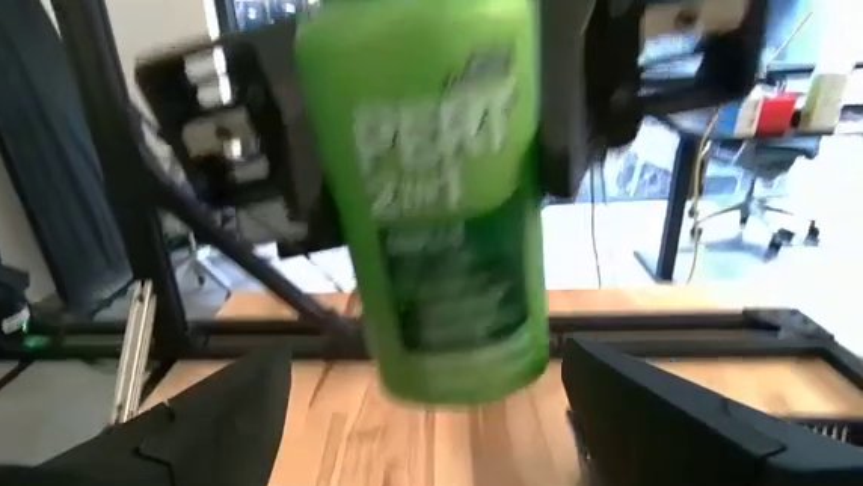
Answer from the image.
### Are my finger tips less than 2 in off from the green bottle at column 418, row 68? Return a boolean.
false

